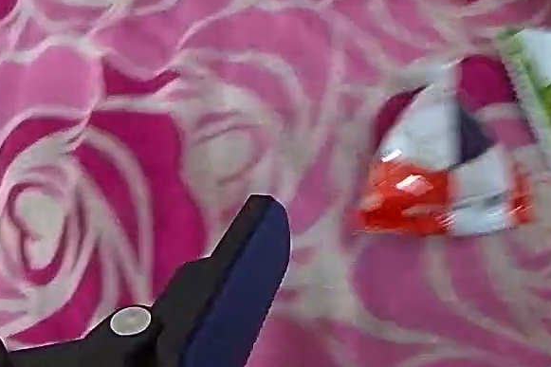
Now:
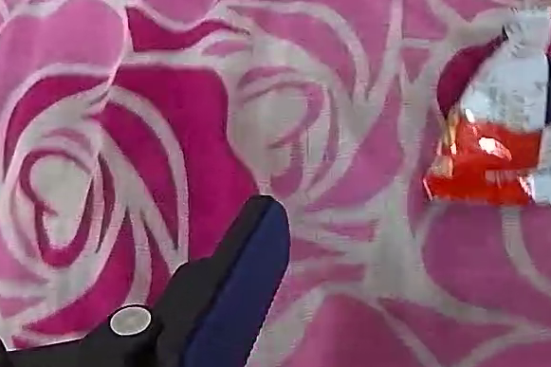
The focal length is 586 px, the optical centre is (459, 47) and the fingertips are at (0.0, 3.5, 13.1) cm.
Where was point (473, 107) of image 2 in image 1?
[396, 148]
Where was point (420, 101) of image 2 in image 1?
[353, 142]
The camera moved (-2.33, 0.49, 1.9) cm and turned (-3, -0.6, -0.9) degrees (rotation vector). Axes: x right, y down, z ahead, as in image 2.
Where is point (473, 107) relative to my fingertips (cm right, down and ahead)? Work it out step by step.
In image 1: (396, 148)
Lens distortion: small
With the camera's turn undone = (396, 148) rotated by (3, 0.6, 0.9) degrees = (401, 116)
Shift in x = 401 - 473 = -72 px
Pixels from centre = 401 - 459 = -58 px
Depth = (focal length * move right - pixels from centre * move ahead) / shift = (586 * (-2.33) - (-58) * 1.9) / (-72) = (-1365.38 - (-110.2)) / (-72) = -1255.18 / (-72) = 17.4 cm
Right of the camera = (x - centre x) * depth / focal length = (473 - 459) * 17.4 / 586 = 0.4 cm
Down from the camera = (y - centre y) * depth / focal length = (107 - 47) * 17.4 / 586 = 1.8 cm
Offset = (right, down, depth) - fingertips = (0.4, 1.8, 17.4) - (0.0, 3.5, 13.1) = (0.4, -1.7, 4.3) cm
Between the fingers? no
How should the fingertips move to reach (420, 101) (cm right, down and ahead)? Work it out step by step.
In image 1: (353, 142)
Lens distortion: small
With the camera's turn undone = (353, 142) rotated by (3, 0.6, 0.9) degrees = (359, 109)
Shift in x = 359 - 420 = -61 px
Pixels from centre = 359 - 459 = -100 px
Depth = (focal length * move right - pixels from centre * move ahead) / shift = (586 * (-2.33) - (-100) * 1.9) / (-61) = (-1365.38 - (-190)) / (-61) = -1175.38 / (-61) = 19.3 cm
Right of the camera = (x - centre x) * depth / focal length = (420 - 459) * 19.3 / 586 = -1.3 cm
Down from the camera = (y - centre y) * depth / focal length = (101 - 47) * 19.3 / 586 = 1.8 cm
Offset = (right, down, depth) - fingertips = (-1.3, 1.8, 19.3) - (0.0, 3.5, 13.1) = (-1.3, -1.7, 6.2) cm
Between the fingers? no
